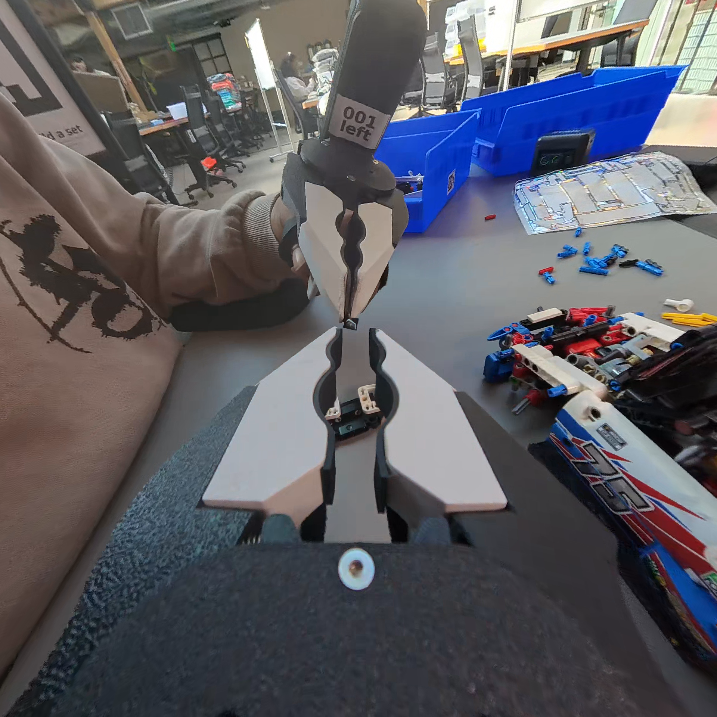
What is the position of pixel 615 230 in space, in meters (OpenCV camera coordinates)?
(0.303, -0.150, 0.354)

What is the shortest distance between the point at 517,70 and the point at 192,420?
388.5cm

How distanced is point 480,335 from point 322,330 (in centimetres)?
15.6

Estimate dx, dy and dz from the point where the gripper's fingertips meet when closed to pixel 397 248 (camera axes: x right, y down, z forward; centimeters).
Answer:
(5.5, -14.1, 27.3)

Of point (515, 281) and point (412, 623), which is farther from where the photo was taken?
point (515, 281)

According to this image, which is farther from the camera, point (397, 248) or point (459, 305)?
point (397, 248)

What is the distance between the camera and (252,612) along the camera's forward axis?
4.5cm

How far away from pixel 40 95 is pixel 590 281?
0.859 m

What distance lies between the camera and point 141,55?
4.780 metres

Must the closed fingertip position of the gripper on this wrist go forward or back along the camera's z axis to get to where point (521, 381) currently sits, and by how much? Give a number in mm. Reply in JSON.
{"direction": "forward", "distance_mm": 53}

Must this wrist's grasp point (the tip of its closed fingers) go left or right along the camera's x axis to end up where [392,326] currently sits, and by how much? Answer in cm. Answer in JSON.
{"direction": "right", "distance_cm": 3.4}

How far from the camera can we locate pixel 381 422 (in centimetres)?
22.1

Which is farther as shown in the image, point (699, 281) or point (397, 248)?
point (397, 248)

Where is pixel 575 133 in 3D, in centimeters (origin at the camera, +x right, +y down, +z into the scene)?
(33.0, -34.2, 45.8)

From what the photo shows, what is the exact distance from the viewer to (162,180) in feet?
10.552

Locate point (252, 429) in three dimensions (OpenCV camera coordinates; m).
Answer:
(-0.028, 0.019, 0.080)

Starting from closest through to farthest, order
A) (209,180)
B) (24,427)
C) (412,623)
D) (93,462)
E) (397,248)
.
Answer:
1. (412,623)
2. (24,427)
3. (93,462)
4. (397,248)
5. (209,180)

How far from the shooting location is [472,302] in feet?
1.005

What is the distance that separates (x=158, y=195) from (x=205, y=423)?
160.23 inches

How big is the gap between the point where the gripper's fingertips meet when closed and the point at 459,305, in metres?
0.190

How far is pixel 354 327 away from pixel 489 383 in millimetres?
127

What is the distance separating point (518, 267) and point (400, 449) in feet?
1.104

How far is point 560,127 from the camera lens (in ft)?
1.665

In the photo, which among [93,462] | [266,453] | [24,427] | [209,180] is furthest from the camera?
[209,180]

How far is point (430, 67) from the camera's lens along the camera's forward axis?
3.703m

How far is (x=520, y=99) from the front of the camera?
633 millimetres

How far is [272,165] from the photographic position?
4663 mm
